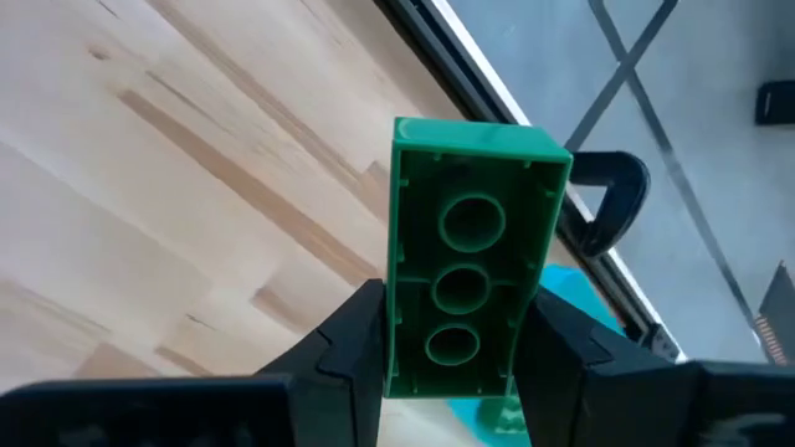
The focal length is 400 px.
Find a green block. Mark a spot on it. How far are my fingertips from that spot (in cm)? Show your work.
Where the fingertips would meet: pixel (443, 293), depth ≈ 10.9 cm
Green block: pixel (478, 171), depth ≈ 8.2 cm
Forward = object depth - fingertip depth = 8.2 - 10.9 = -2.7 cm
Right of the fingertips ≈ 0.4 cm
Down from the fingertips ≈ -2.9 cm
Distance = √(forward² + right² + down²) = √((-2.7)² + 0.4² + (-2.9)²) = 4.0 cm
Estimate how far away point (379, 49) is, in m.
0.249
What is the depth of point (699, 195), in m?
2.258
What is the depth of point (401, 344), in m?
0.101
